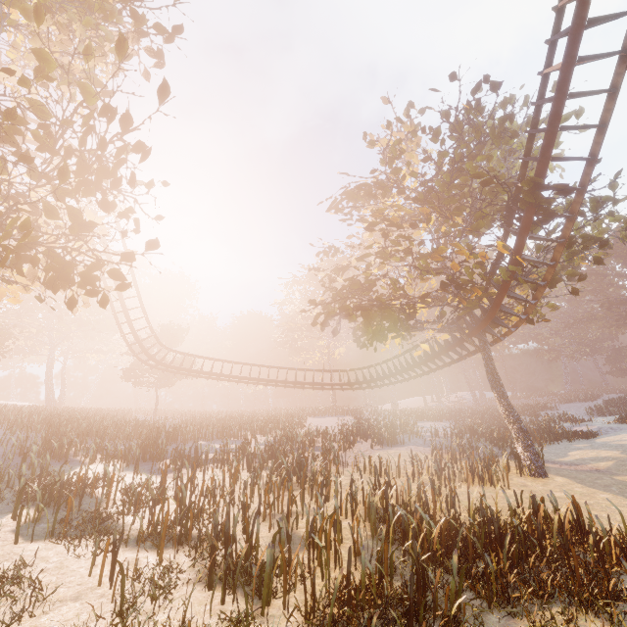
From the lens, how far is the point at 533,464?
14.3m

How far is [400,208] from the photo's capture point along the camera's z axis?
13.4m

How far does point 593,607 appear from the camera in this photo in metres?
5.96

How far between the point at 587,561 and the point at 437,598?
4687 millimetres

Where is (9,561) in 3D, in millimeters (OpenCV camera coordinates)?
(-6724, 5490, 6930)

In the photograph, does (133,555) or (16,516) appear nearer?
(133,555)

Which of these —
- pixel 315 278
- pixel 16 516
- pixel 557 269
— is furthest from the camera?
pixel 315 278

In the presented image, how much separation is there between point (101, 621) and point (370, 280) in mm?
14430

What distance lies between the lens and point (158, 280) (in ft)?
203

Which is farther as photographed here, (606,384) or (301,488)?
(606,384)

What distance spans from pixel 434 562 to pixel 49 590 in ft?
25.4

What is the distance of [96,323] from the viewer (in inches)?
1553

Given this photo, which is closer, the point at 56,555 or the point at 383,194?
the point at 56,555

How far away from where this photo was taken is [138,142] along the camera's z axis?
6004mm

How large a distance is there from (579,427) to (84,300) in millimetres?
37360

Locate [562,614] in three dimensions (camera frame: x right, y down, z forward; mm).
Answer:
(4598, 5555, 5781)

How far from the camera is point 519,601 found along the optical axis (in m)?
6.03

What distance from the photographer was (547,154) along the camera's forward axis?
34.5ft

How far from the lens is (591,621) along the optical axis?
5.60 m

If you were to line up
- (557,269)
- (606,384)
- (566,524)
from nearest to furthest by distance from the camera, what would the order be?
(566,524) < (557,269) < (606,384)

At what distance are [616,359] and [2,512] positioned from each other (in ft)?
257

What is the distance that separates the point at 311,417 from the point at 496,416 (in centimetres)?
2278

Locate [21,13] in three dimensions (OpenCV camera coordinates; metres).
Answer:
(-6.52, -6.69, 6.99)
